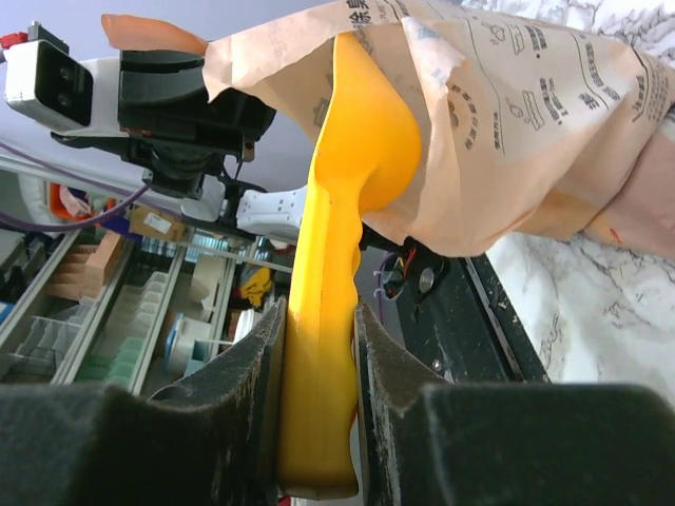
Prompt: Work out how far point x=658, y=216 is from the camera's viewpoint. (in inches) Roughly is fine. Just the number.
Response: 9

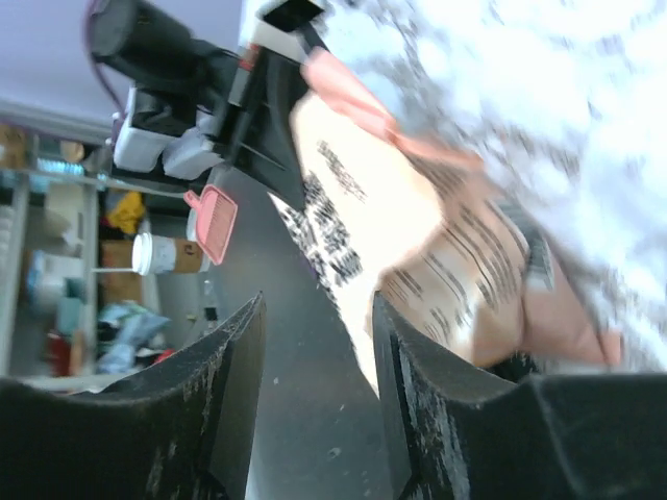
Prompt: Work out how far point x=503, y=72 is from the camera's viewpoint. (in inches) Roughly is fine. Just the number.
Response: 14

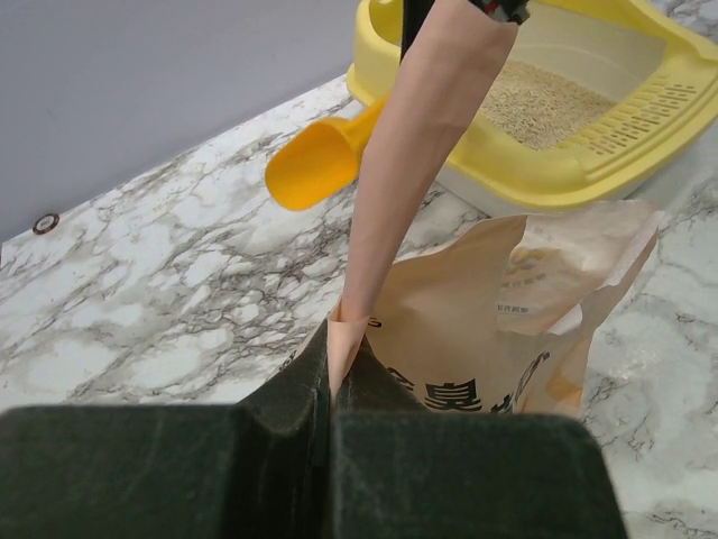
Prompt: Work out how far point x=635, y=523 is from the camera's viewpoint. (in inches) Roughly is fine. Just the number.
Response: 12

